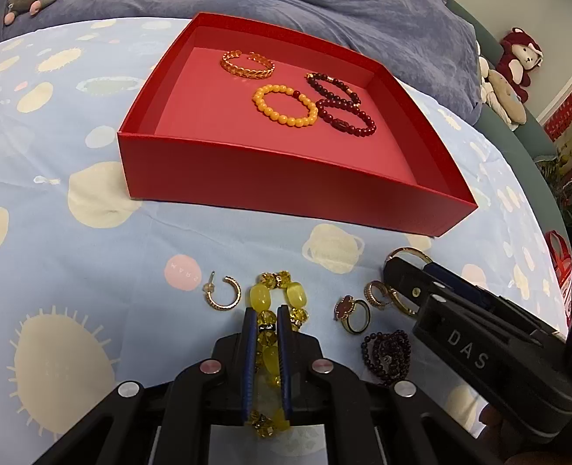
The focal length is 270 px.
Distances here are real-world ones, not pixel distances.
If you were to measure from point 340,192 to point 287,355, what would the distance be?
0.312ft

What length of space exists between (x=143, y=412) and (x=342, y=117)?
280 mm

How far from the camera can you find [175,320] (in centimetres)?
11.4

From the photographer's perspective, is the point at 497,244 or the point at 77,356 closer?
the point at 77,356

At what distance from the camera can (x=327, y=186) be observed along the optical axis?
0.142m

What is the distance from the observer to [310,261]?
155 millimetres

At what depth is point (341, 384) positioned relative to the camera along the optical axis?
0.219 ft

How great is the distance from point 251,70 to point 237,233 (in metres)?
0.186

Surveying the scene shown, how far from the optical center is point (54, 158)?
0.127 metres

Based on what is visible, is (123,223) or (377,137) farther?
(377,137)

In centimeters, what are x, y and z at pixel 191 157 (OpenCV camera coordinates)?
(-4.3, -3.5, 11.4)

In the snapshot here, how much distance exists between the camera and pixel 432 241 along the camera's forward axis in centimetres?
20.7

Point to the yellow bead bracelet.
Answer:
(265,310)

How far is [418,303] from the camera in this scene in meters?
0.135

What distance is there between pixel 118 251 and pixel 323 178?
0.370ft

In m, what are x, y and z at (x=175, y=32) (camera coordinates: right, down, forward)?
(-0.143, -0.277, 0.270)

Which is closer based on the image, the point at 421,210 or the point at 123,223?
the point at 123,223

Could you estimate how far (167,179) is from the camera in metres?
0.125
